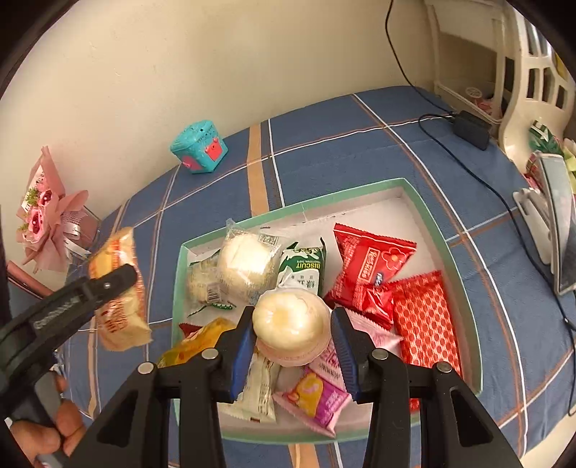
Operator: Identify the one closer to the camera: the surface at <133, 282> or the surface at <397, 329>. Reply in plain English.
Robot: The nearer one is the surface at <133, 282>.
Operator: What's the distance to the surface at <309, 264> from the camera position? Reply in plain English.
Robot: The depth is 20.3 cm.
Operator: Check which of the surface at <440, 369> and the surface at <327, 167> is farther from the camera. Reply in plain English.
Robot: That's the surface at <327, 167>.
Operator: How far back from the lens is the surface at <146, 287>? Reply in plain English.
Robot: The depth is 30.3 cm.
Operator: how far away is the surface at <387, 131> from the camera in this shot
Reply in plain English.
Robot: 29.6 cm or so.
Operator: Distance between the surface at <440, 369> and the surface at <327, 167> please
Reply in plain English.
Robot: Around 28.2 cm, point to point.
